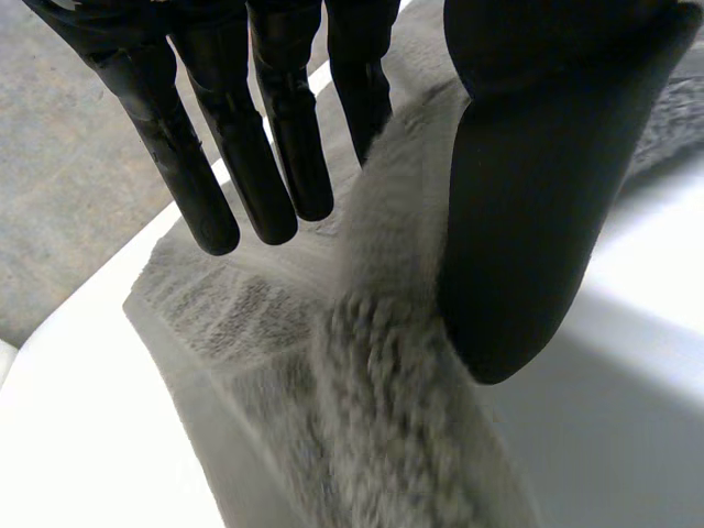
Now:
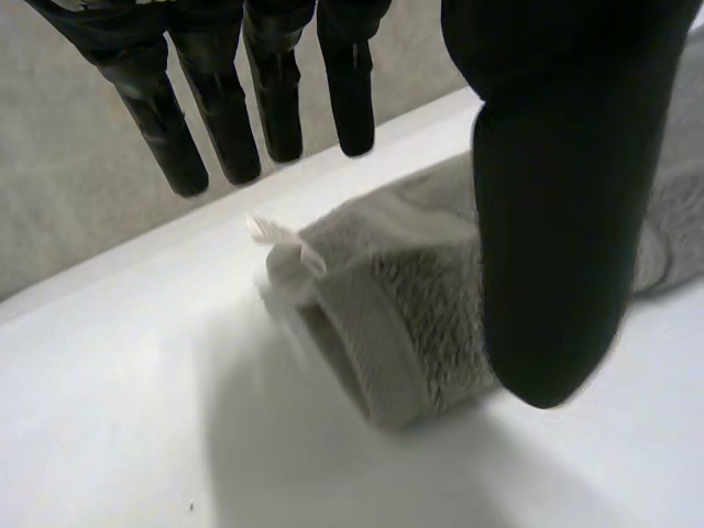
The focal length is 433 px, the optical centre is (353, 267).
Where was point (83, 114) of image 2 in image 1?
[35, 138]
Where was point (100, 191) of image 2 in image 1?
[80, 208]
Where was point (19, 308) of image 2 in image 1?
[46, 337]
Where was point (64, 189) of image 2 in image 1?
[45, 216]
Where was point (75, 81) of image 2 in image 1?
[15, 107]
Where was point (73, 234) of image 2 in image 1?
[69, 257]
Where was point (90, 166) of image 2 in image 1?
[61, 187]
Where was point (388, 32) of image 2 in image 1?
out of view
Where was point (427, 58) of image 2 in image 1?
out of view
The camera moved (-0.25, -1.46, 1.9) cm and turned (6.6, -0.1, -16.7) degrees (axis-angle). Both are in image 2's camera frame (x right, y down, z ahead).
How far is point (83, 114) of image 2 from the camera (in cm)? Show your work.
Same point in image 1: (35, 138)
Lens distortion: small
Corrected for the turn = (35, 138) rotated by (-6.6, 0.1, 16.7) degrees = (90, 109)
Parallax in x = 90 - 83 = 7 px, too small to triangulate
Estimated depth ≈ 52.7 cm
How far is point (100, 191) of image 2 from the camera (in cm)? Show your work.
Same point in image 1: (80, 208)
Lens distortion: small
Corrected for the turn = (80, 208) rotated by (-6.6, 0.1, 16.7) degrees = (107, 184)
Parallax in x = 107 - 100 = 7 px, too small to triangulate
Estimated depth ≈ 55.9 cm
